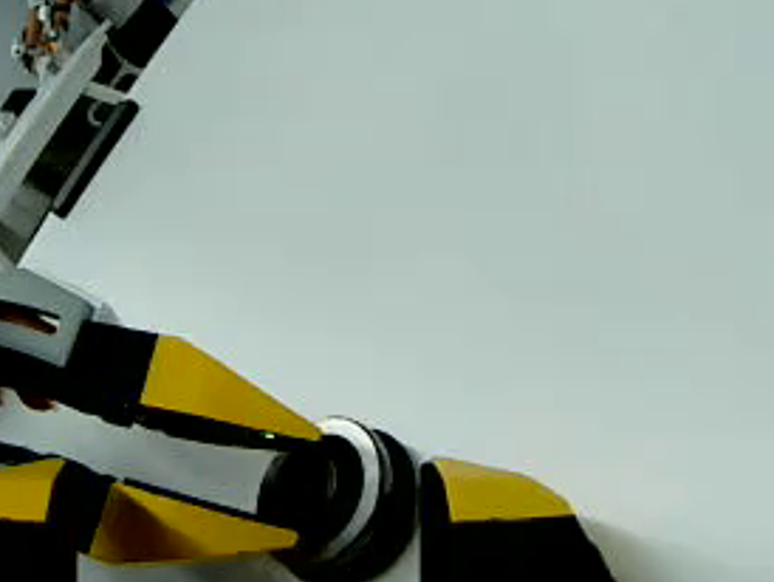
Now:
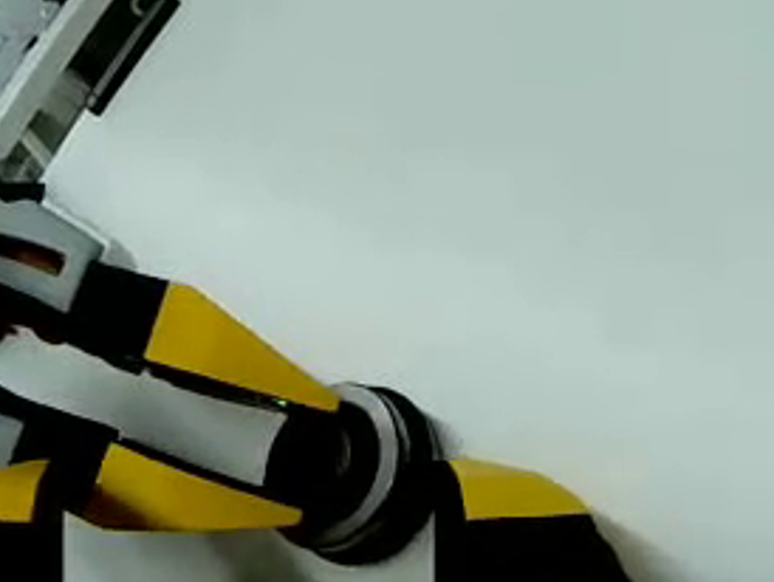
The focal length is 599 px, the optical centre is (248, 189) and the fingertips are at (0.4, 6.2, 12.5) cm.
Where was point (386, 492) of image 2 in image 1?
[372, 509]
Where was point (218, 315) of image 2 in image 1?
[208, 361]
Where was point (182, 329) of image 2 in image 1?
[174, 375]
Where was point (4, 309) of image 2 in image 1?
[1, 368]
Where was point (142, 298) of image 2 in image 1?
[135, 350]
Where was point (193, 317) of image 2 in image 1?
[184, 364]
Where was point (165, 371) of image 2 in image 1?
[158, 417]
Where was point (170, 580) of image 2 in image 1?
out of view
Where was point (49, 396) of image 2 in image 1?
[48, 448]
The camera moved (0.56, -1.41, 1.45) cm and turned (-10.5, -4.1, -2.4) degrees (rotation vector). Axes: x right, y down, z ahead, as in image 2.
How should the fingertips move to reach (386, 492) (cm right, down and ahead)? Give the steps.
Same point in image 1: (372, 509)
Lens distortion: noticeable, but triangulation still works here
Without the rotation = (372, 509) rotated by (10.5, 4.1, 2.4) degrees = (396, 388)
Disparity in y = 388 - 492 = -104 px
Pixels from centre = 388 - 189 = 199 px
Depth = (focal length * move down - pixels from centre * move ahead) / disparity = (599 * (-1.41) - 199 * 1.45) / (-104) = (-844.59 - 288.55) / (-104) = -1133.14 / (-104) = 10.9 cm
Right of the camera: about 2.8 cm
Down from the camera: about 6.2 cm
From the fingertips = (right, down, depth) - fingertips = (2.8, 6.2, 10.9) - (0.4, 6.2, 12.5) = (2.4, 0.0, -1.6) cm
Between the fingers? maybe
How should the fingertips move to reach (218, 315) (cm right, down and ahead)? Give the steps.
Same point in image 1: (208, 361)
Lens distortion: small
Without the rotation = (208, 361) rotated by (10.5, 4.1, 2.4) degrees = (247, 246)
Disparity in y = 246 - 315 = -69 px
Pixels from centre = 246 - 189 = 57 px
Depth = (focal length * move down - pixels from centre * move ahead) / disparity = (599 * (-1.41) - 57 * 1.45) / (-69) = (-844.59 - 82.65) / (-69) = -927.24 / (-69) = 13.4 cm
Right of the camera = (x - centre x) * depth / focal length = (218 - 248) * 13.4 / 599 = -0.7 cm
Down from the camera = (y - centre y) * depth / focal length = (315 - 189) * 13.4 / 599 = 2.8 cm
From the fingertips = (right, down, depth) - fingertips = (-0.7, 2.8, 13.4) - (0.4, 6.2, 12.5) = (-1.1, -3.4, 0.9) cm
Between the fingers? no
